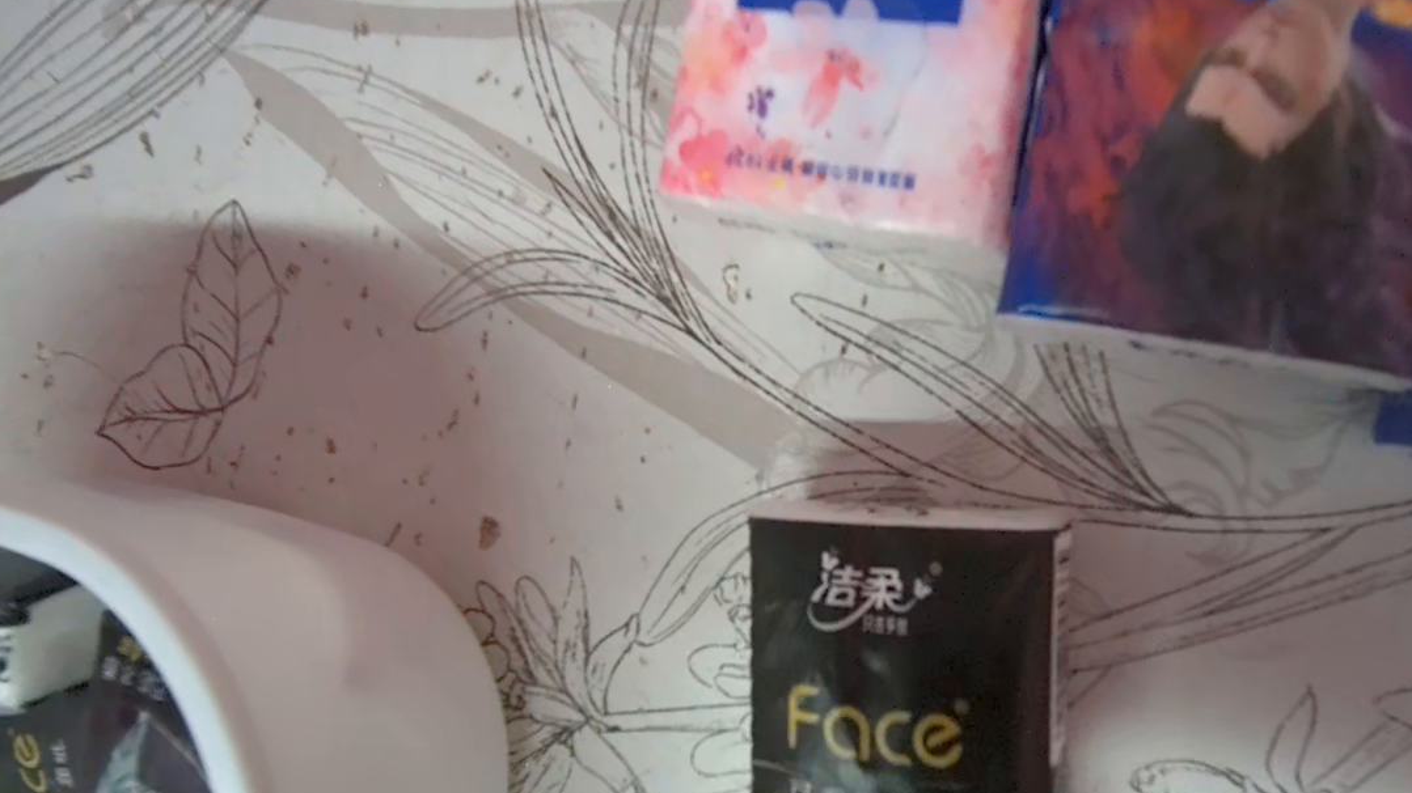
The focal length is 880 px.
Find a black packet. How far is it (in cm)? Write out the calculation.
Location: (907, 606)
Edges: (753, 741), (1058, 751)
Size in the image = sqrt((1058 - 753)^2 + (751 - 741)^2) = 305 px
Actual size ≈ 4.5 cm
Depth = focal length * actual size / size in the image = 880 * 4.5 / 305 = 13.0 cm
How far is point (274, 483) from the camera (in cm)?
19.4
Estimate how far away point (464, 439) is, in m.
0.178
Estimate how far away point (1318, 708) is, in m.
0.131
